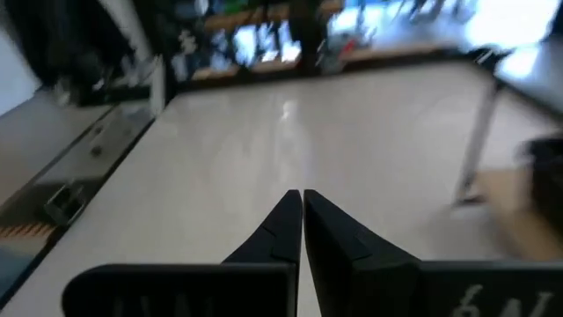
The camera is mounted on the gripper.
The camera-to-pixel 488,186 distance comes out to 30.6 cm.
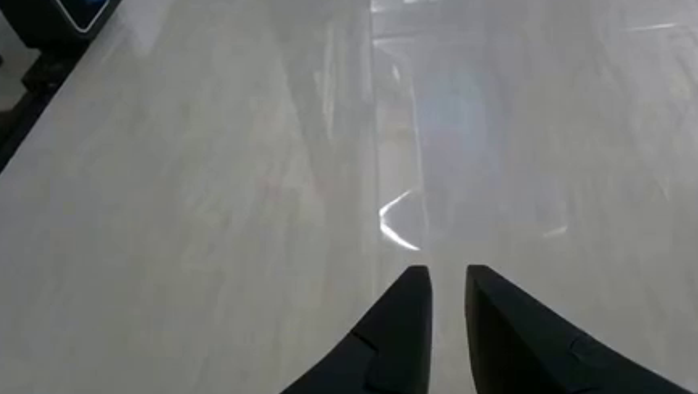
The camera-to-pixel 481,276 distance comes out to 9.7 cm.
